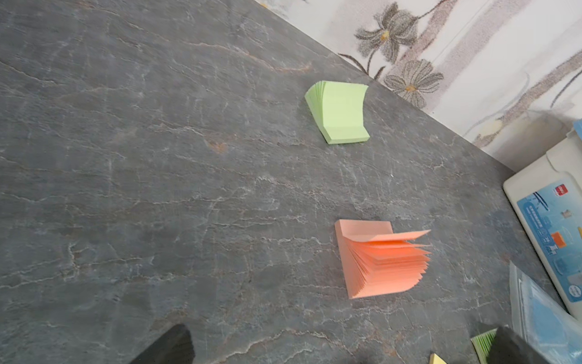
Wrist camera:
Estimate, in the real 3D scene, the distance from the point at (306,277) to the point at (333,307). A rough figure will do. 4 cm
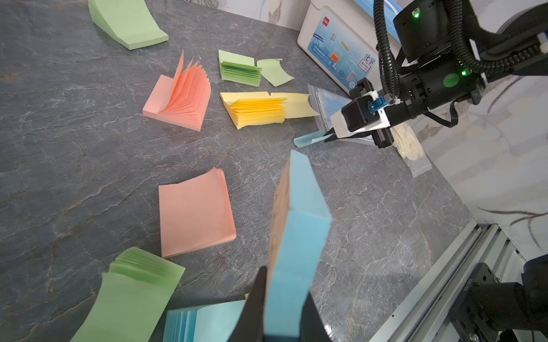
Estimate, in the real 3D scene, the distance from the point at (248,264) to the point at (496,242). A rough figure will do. 66 cm
